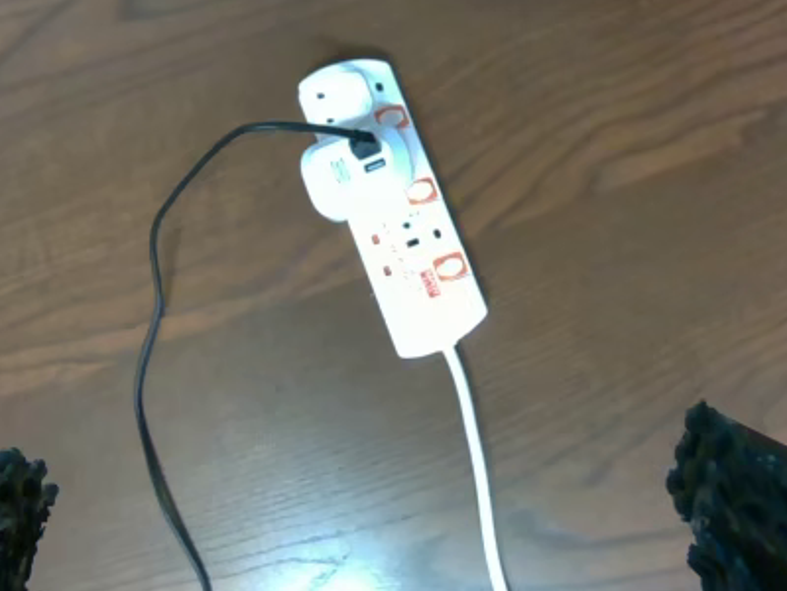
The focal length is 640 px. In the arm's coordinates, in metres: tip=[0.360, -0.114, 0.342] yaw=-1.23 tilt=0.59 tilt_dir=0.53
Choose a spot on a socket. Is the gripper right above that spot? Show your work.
Socket: pixel (388, 221)
Spot straight below the gripper: (400, 375)
Gap right in the picture ≈ -0.005 m
Gap up in the picture ≈ 0.103 m
Picture right, in the arm's axes = (cos(yaw), sin(yaw)) = (cos(-1.23), sin(-1.23)) = (0.334, -0.942)
Picture up, in the arm's axes = (-sin(yaw), cos(yaw)) = (0.942, 0.334)
Move = gap right × picture right + gap up × picture up = -0.005 × (0.334, -0.942) + 0.103 × (0.942, 0.334) = (0.095, 0.039) m
Target = tip + move = (0.360, -0.114) + (0.095, 0.039) = (0.455, -0.075) m
Distance to move = √(0.095² + 0.039²) = 0.103 m
Lined up (within 0.02 m)? 0.103 ≥ 0.02, so no
